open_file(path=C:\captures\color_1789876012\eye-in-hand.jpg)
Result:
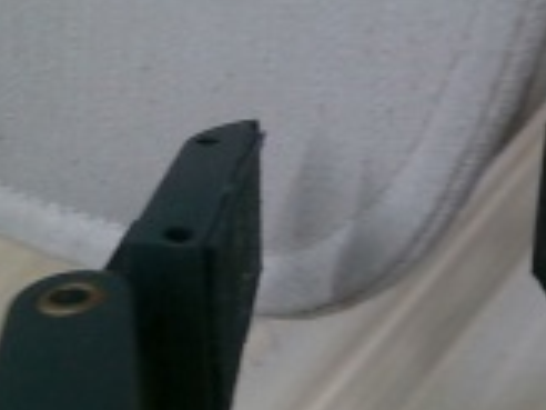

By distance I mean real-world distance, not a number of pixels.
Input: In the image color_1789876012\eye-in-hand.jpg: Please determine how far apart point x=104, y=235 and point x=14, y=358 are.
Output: around 123 mm
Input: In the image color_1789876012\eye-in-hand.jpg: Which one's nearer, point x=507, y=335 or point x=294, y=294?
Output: point x=294, y=294
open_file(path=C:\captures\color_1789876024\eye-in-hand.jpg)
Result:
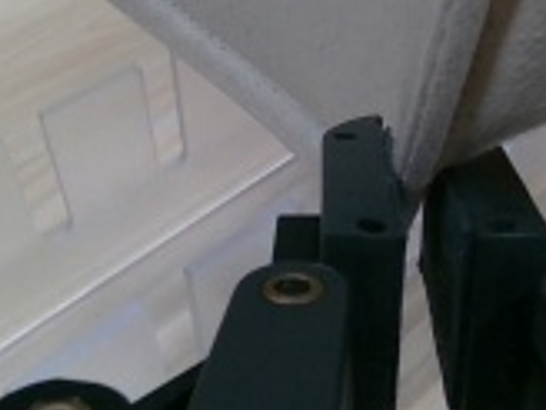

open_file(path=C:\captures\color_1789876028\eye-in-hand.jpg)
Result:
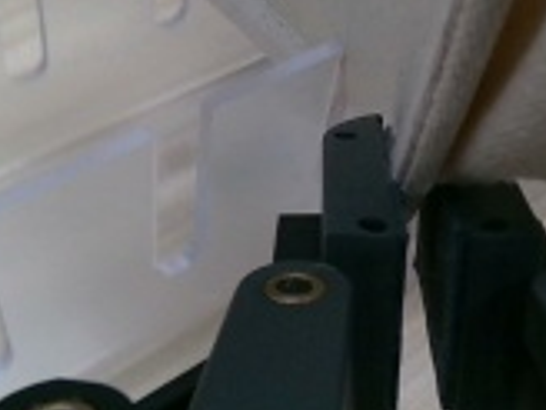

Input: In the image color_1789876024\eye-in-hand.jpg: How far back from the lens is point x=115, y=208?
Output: around 220 mm
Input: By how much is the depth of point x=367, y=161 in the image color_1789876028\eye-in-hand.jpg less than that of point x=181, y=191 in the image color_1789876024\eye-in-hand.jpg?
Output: 141 mm
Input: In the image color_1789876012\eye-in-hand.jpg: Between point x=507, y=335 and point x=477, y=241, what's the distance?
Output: around 40 mm
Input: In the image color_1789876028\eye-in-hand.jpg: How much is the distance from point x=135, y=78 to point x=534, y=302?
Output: around 148 mm
